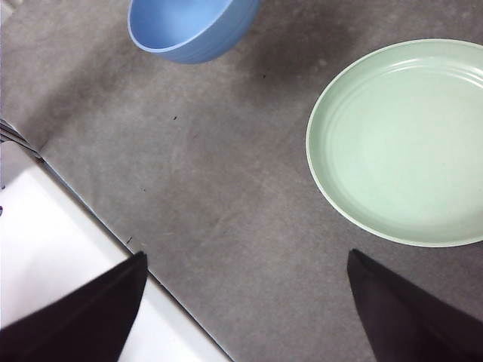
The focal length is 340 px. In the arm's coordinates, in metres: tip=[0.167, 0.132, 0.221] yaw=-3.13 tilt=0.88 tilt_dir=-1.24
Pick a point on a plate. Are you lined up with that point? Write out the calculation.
Plate: pixel (407, 139)
Where the gripper would land if lowered straight down: (329, 311)
Error right in the image: about 0.089 m
Error up in the image: about 0.148 m
Image right, in the arm's axes = (cos(yaw), sin(yaw)) = (cos(-3.13), sin(-3.13)) = (-1.000, -0.012)
Image up, in the arm's axes = (-sin(yaw), cos(yaw)) = (0.012, -1.000)
Move = error right * image right + error up * image up = 0.089 * (-1.000, -0.012) + 0.148 * (0.012, -1.000) = (-0.087, -0.149) m
New position = tip + move = (0.167, 0.132) + (-0.087, -0.149) = (0.080, -0.017) m
Length of the move = sqrt((-0.087)^2 + (-0.149)^2) = 0.173 m
Lined up (within 0.02 m)? 0.173 >= 0.02, so no
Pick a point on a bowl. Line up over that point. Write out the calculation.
Bowl: pixel (189, 26)
Where the gripper would land if lowered straight down: (329, 311)
Error right in the image: about -0.106 m
Error up in the image: about 0.276 m
Image right, in the arm's axes = (cos(yaw), sin(yaw)) = (cos(-3.13), sin(-3.13)) = (-1.000, -0.012)
Image up, in the arm's axes = (-sin(yaw), cos(yaw)) = (0.012, -1.000)
Move = error right * image right + error up * image up = -0.106 * (-1.000, -0.012) + 0.276 * (0.012, -1.000) = (0.109, -0.275) m
New position = tip + move = (0.167, 0.132) + (0.109, -0.275) = (0.276, -0.143) m
Length of the move = sqrt(0.109^2 + (-0.275)^2) = 0.296 m
Lined up to begin with (within 0.02 m)? 0.296 >= 0.02, so no
